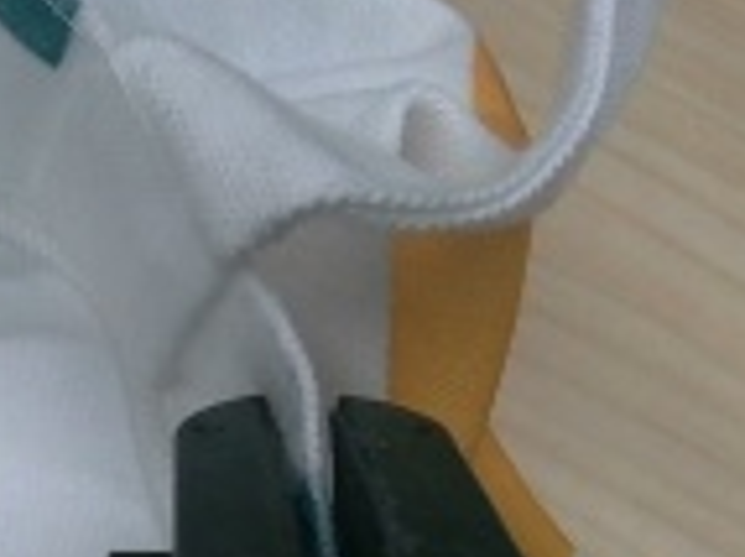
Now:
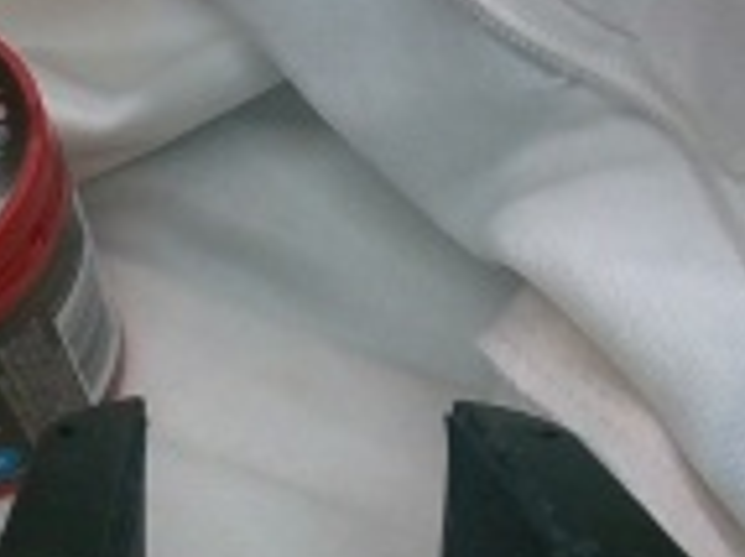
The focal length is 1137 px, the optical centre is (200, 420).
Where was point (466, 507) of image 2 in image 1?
on the gripper
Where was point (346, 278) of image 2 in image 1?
out of view
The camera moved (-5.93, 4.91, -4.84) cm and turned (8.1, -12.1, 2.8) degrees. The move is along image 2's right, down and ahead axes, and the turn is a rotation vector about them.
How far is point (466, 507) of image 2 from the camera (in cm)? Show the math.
Match in image 1: it moves with the camera, so can't triangulate
Depth ≈ 10.4 cm
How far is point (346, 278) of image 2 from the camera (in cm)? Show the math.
Match in image 1: out of view, so can't triangulate
Depth ≈ 24.9 cm
